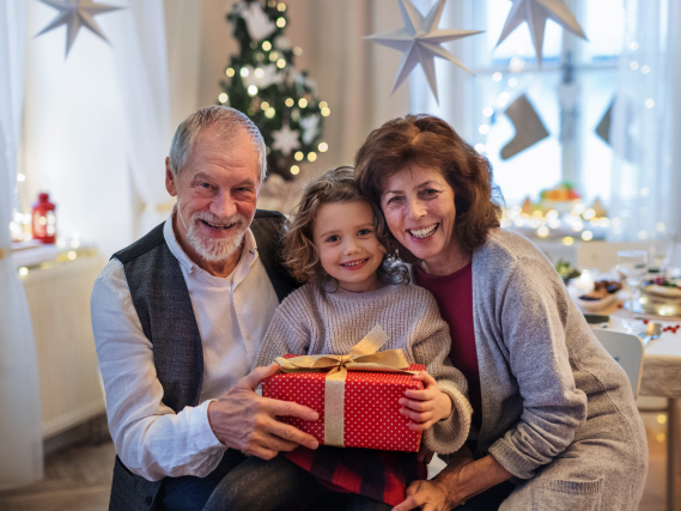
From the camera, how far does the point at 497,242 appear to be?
138cm

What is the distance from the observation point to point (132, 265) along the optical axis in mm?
1545

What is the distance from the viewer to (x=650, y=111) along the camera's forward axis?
3.94 meters

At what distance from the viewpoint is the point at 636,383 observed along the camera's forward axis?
1.67 meters

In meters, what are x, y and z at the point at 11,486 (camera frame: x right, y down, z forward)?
(-1.44, 1.01, 2.59)

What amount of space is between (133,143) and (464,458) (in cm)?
271

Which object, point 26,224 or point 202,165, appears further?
point 26,224

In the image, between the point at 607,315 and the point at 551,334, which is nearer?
the point at 551,334

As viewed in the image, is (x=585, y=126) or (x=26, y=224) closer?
(x=26, y=224)

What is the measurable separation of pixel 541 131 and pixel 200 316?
353 cm

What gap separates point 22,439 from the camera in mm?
2598

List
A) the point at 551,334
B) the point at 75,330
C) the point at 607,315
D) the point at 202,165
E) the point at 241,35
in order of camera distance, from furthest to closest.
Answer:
the point at 241,35, the point at 75,330, the point at 607,315, the point at 202,165, the point at 551,334

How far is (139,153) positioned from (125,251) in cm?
201

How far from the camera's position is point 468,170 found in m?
1.42

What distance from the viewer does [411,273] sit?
5.31ft

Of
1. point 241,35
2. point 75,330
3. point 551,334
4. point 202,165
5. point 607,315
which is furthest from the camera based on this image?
point 241,35

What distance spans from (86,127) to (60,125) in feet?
0.50

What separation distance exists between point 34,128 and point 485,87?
3018mm

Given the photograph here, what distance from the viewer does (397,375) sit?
128cm

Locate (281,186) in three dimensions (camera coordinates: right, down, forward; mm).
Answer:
(-396, -469, 3995)

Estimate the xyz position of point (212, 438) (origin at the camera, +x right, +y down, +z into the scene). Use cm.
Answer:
(-29, 41, 134)

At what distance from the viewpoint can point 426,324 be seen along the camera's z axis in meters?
1.43

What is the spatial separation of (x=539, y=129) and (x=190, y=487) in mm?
3737
